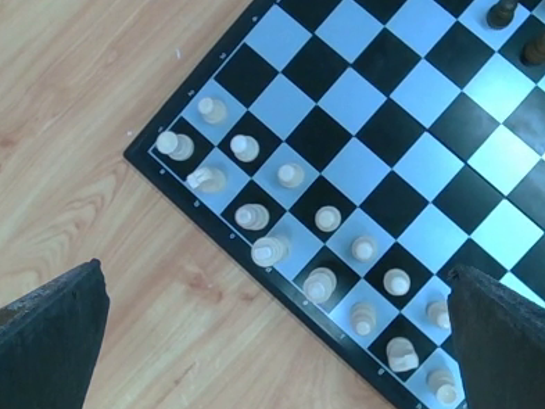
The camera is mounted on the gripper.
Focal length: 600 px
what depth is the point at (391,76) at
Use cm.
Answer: 37.6 cm.
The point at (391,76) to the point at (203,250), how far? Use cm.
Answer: 16.8 cm.
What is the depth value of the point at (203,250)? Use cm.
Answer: 40.9 cm.
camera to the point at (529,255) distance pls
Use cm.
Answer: 36.2 cm.
